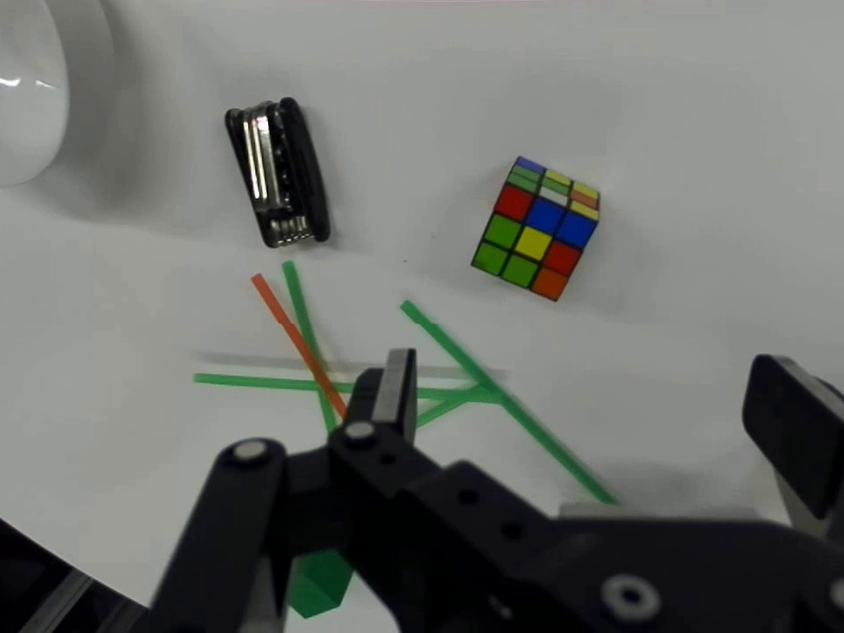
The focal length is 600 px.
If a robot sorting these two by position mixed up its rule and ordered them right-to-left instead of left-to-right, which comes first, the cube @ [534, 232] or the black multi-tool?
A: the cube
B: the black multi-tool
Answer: A
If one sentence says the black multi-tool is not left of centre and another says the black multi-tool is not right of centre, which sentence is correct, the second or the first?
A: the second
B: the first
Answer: A
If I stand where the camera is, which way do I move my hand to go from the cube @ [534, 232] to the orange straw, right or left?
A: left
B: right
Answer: A
